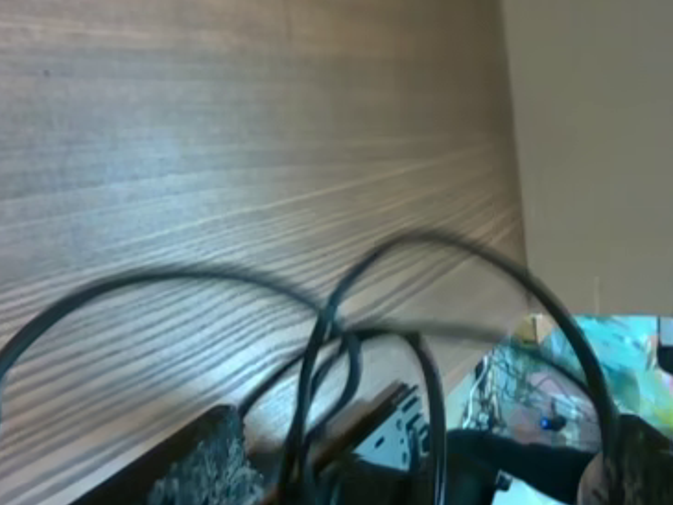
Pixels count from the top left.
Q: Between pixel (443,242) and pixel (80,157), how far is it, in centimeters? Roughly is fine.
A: 44 centimeters
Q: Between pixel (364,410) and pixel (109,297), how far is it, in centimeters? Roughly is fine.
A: 29 centimeters
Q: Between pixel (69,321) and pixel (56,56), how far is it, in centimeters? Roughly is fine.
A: 15 centimeters
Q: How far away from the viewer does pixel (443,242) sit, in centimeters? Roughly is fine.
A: 71 centimeters
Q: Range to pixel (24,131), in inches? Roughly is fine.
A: 14 inches
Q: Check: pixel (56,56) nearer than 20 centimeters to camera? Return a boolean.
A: false
